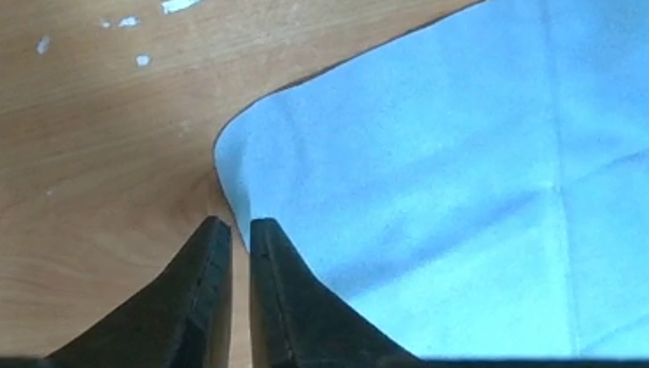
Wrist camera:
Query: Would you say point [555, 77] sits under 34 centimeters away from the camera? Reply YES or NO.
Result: YES.
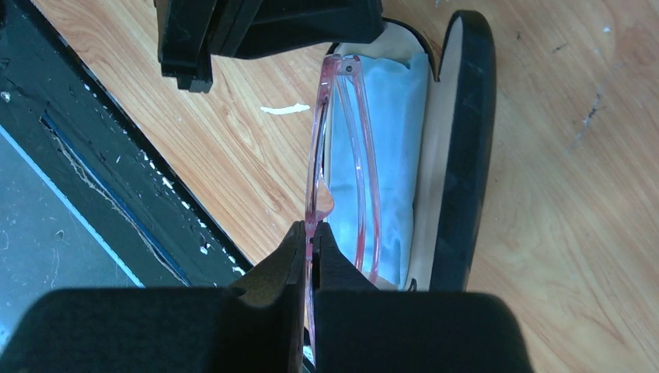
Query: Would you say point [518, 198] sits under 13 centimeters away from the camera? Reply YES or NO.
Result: NO.
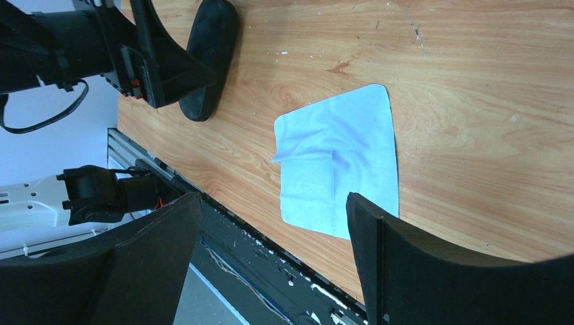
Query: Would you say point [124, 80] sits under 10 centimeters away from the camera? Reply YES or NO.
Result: NO.
